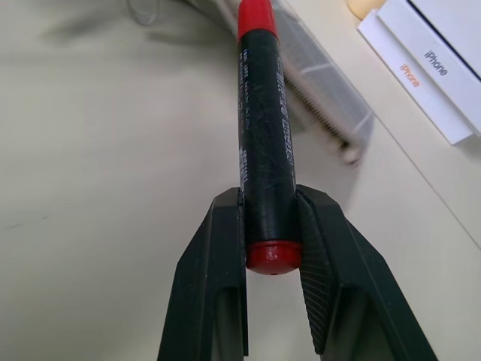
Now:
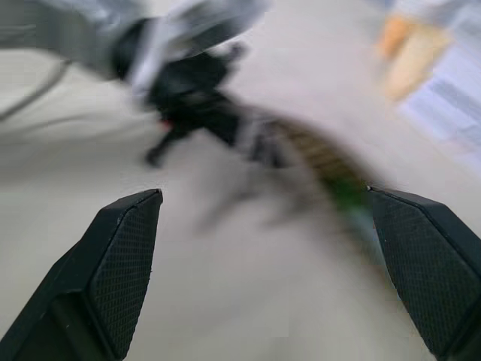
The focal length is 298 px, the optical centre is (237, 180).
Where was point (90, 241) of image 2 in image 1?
on the gripper
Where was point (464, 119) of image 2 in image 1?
[427, 47]
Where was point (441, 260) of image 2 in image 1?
on the gripper
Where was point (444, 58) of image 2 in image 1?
out of view
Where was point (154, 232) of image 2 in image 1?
on the gripper
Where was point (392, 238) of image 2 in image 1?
on the gripper
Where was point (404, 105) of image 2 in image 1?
[369, 24]
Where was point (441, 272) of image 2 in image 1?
on the gripper
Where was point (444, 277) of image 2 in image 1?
on the gripper
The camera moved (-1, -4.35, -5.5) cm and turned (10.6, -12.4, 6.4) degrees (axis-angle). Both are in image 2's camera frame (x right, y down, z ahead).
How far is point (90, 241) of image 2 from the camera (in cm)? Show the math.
Same point in image 1: it moves with the camera, so can't triangulate
Estimated depth ≈ 6.5 cm
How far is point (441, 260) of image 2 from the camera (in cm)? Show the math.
Same point in image 1: it moves with the camera, so can't triangulate
Estimated depth ≈ 6.5 cm
